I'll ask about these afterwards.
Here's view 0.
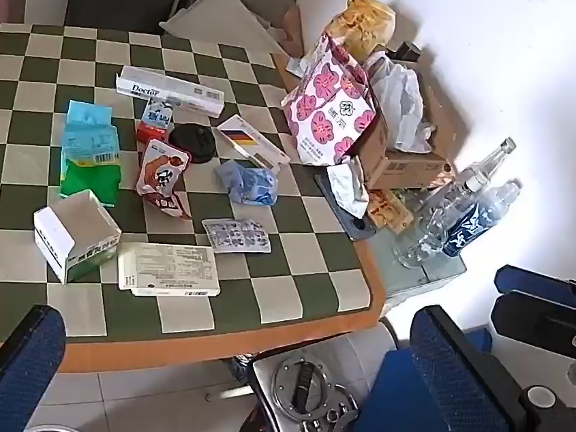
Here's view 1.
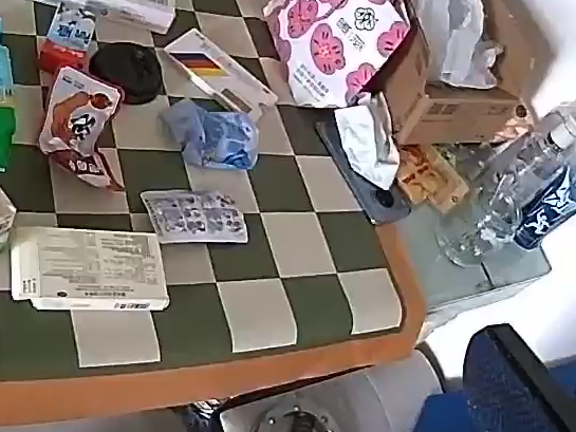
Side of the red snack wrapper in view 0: left.
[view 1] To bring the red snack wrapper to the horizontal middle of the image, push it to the right.
